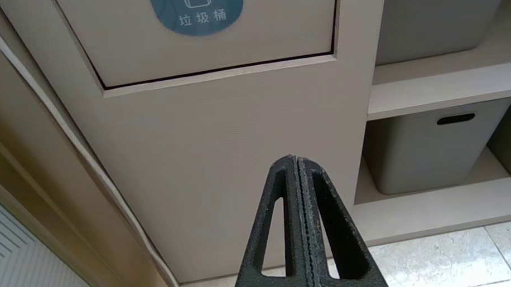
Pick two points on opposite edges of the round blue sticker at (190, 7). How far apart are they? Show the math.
True size ≈ 10.1 cm
Edges: (153, 7), (242, 7)
Apparent size = 242 - 153 = 89 px
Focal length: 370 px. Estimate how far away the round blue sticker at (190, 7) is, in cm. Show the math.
Distance from the camera = focal length * true size / apparent size = 370 * 10.1 / 89 = 42.0 cm
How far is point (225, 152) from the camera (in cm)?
57.9
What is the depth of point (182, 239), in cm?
75.5
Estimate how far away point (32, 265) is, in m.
0.507
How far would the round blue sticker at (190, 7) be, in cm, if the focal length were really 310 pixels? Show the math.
Distance from the camera = focal length * true size / apparent size = 310 * 10.1 / 89 = 35.2 cm
